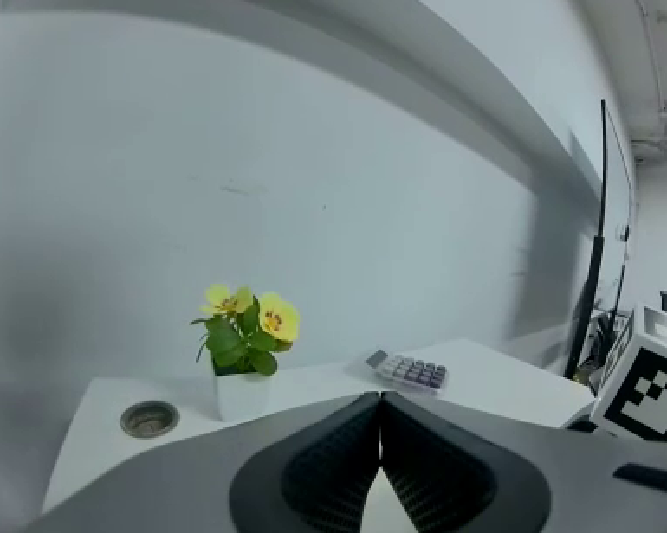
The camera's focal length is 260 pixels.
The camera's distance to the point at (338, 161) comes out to 52.5 cm.
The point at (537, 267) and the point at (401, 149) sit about 99.9 cm from each other.
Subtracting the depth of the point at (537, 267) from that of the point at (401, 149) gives -46.2 cm.
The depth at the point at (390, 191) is 59.3 cm.
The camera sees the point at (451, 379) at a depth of 41.0 cm.
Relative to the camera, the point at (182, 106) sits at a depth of 38.3 cm.
